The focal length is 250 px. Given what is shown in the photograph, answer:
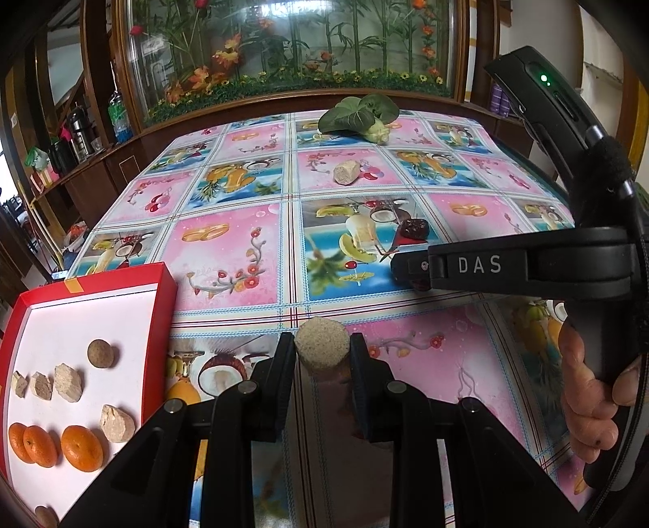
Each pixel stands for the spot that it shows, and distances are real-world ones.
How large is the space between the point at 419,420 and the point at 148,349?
148mm

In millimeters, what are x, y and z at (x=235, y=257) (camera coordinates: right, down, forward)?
(-75, -15, 209)

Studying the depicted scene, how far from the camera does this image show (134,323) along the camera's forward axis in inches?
6.16

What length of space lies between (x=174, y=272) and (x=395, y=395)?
20.8 centimetres

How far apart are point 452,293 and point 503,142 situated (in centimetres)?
55.8

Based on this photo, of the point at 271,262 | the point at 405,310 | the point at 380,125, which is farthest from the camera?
the point at 380,125

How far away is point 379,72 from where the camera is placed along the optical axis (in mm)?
978

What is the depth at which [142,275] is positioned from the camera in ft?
0.547

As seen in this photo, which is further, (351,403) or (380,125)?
(380,125)

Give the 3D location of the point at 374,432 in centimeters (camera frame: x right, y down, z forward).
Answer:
(1.6, 4.8, 6.4)

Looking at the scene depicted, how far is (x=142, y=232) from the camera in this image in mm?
245

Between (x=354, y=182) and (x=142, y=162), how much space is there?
1381mm

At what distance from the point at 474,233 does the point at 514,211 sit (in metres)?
0.109

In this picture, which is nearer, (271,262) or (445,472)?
(445,472)

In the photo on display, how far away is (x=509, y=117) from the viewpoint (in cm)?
94.3

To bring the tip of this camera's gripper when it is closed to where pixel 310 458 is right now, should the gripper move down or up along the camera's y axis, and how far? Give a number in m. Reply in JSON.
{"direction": "down", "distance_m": 0.062}

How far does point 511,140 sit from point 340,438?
5.638 ft

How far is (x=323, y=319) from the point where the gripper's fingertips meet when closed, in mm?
17

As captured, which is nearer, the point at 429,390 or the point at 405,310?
the point at 429,390

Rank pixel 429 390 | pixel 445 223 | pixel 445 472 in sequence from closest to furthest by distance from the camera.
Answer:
pixel 445 472 < pixel 429 390 < pixel 445 223

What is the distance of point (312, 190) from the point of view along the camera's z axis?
0.897 feet

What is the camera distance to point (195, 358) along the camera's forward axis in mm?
146

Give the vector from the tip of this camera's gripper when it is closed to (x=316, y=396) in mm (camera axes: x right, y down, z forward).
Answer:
(-3, 35, 0)

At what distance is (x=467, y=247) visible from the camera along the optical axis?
0.076 m

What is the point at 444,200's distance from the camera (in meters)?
0.257

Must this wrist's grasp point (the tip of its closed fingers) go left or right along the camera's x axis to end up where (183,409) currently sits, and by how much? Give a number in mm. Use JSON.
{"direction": "left", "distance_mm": 46}

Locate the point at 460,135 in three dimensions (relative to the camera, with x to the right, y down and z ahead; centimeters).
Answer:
(31.1, -31.1, 43.4)
